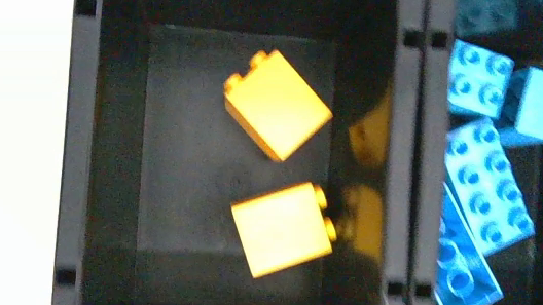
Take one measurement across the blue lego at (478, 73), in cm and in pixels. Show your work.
True span ≈ 3.3 cm
Opposite edges: (467, 114), (485, 49)
Span in the image = √((485 - 467)² + (114 - 49)²) = 67 px
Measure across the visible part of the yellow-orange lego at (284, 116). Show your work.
True span ≈ 4.0 cm
Opposite edges: (247, 74), (305, 140)
Span in the image = √((305 - 247)² + (140 - 74)²) = 88 px
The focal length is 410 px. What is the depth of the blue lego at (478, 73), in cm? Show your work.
Depth = focal length × true span / span in the image = 410 × 3.3 / 67 = 20.2 cm
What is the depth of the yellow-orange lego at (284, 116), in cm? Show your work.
Depth = focal length × true span / span in the image = 410 × 4.0 / 88 = 18.6 cm
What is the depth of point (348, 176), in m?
0.18
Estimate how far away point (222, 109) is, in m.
0.21
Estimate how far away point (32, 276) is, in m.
0.21
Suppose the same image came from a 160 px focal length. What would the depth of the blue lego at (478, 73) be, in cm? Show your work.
Depth = focal length × true span / span in the image = 160 × 3.3 / 67 = 7.9 cm
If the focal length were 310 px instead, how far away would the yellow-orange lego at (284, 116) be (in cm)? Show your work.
Depth = focal length × true span / span in the image = 310 × 4.0 / 88 = 14.1 cm
